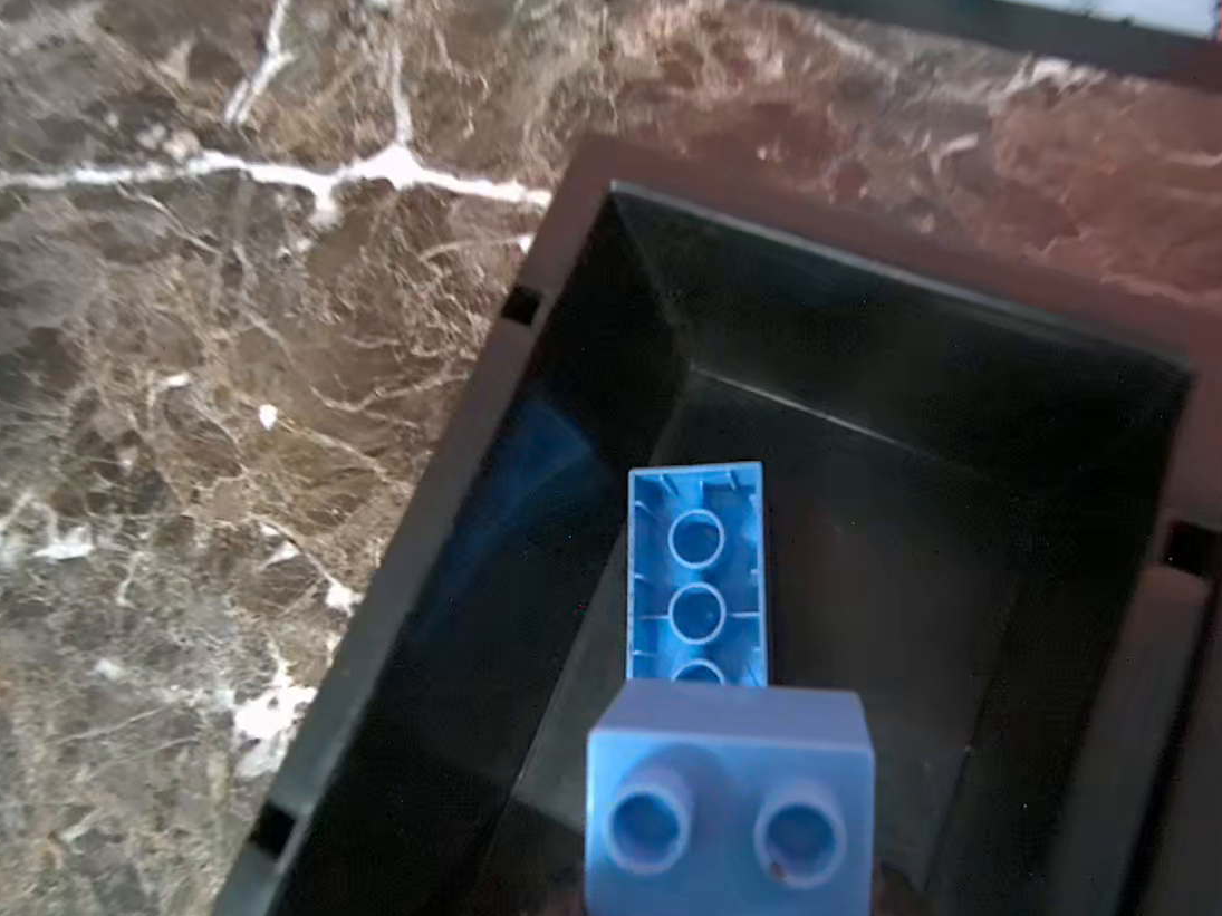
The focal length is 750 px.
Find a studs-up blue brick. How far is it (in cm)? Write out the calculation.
Position in the image: (728, 823)
Endpoints: (586, 902), (868, 905)
Size in pixels = √((868 - 586)² + (905 - 902)²) = 282 px
Physical size ≈ 3.1 cm
Distance = focal length × physical size / size in pixels = 750 × 3.1 / 282 = 8.2 cm
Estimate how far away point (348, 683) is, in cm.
12.0
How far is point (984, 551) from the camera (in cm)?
18.3
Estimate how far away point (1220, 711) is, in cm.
10.0
